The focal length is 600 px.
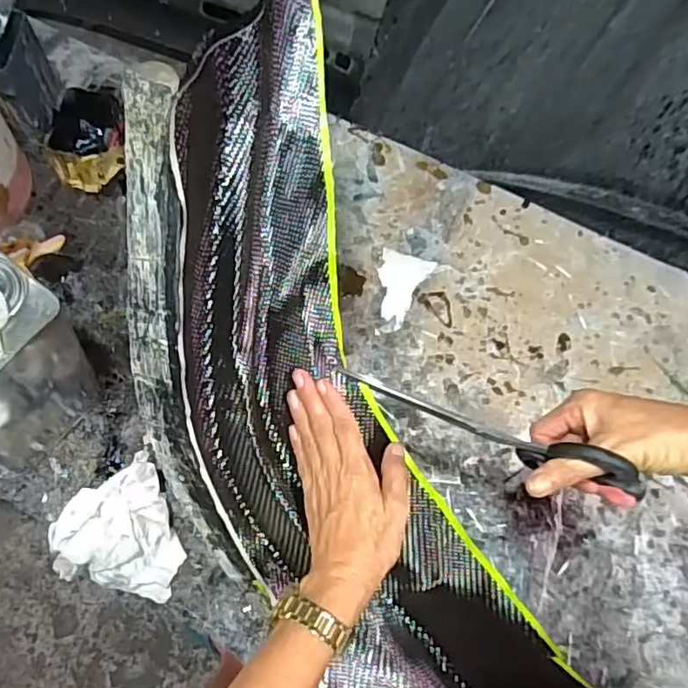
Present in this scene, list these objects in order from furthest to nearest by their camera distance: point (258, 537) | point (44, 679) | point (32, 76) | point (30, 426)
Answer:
point (44, 679) > point (32, 76) > point (30, 426) > point (258, 537)

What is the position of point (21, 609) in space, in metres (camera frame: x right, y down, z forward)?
(-0.771, 0.636, 1.269)

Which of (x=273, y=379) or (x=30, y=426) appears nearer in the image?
(x=273, y=379)

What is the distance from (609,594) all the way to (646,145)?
1.037m

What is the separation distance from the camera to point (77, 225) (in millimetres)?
796

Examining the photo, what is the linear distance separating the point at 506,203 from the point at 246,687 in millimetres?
699

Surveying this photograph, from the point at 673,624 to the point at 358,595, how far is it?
0.444 m

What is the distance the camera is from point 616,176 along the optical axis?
1.453m

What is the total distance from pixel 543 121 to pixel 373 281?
817 millimetres

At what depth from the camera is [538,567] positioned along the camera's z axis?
69.7cm

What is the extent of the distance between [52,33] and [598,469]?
966 millimetres

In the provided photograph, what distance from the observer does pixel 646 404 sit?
0.458m

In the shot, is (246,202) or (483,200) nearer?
(246,202)

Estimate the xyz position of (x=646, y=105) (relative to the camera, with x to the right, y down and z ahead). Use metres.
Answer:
(0.587, -0.470, 1.370)

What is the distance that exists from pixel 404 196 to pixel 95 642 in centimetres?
117.5

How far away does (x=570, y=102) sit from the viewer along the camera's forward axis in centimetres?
139.0

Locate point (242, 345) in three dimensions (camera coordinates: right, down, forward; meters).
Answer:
(-0.085, 0.003, 0.474)

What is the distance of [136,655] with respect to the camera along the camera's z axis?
125.9 centimetres

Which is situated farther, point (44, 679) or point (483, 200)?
point (44, 679)

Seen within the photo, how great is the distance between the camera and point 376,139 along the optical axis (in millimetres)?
884

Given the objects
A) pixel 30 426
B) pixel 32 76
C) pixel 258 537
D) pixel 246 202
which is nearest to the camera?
pixel 246 202

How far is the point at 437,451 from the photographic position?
739mm

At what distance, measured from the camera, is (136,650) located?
1.263 metres
